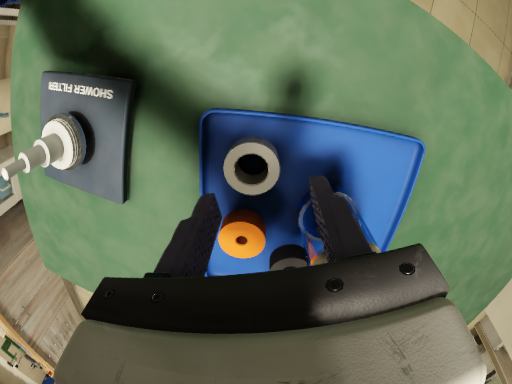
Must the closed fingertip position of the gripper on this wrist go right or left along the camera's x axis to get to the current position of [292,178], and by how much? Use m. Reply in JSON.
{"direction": "right", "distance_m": 0.029}

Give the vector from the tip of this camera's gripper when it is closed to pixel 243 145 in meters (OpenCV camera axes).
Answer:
(-0.015, -0.040, 0.029)

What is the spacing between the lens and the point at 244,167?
214 mm

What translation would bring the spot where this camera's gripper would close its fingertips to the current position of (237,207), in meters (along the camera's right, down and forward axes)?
(-0.023, 0.011, 0.081)

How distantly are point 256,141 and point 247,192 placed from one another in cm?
4.4

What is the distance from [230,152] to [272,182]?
0.139 ft

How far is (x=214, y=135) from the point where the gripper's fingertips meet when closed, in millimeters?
83

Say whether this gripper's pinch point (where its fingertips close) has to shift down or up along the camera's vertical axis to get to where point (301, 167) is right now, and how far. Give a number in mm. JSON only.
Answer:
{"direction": "up", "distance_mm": 26}

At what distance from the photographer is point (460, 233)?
0.802 ft

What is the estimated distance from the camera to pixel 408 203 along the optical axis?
227 mm

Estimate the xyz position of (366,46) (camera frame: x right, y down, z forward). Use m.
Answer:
(0.094, -0.123, 0.160)

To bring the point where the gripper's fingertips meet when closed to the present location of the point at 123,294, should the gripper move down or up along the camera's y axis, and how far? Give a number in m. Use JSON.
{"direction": "down", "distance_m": 0.029}

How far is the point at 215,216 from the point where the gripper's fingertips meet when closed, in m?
0.033

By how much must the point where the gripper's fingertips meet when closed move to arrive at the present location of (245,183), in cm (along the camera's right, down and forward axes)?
(-1.4, -1.1, 4.5)

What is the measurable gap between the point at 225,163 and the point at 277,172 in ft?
0.140

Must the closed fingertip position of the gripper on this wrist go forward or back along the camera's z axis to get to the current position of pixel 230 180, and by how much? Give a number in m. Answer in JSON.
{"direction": "forward", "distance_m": 0.044}

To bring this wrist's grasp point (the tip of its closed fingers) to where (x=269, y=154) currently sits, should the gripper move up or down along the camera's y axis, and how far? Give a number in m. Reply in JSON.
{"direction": "up", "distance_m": 0.033}

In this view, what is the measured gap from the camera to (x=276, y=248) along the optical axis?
256mm

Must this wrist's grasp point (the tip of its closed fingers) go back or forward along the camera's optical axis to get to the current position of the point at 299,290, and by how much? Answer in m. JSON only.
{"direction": "back", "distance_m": 0.096}

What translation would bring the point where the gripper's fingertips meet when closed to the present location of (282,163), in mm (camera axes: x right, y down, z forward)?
(19, -29, 58)
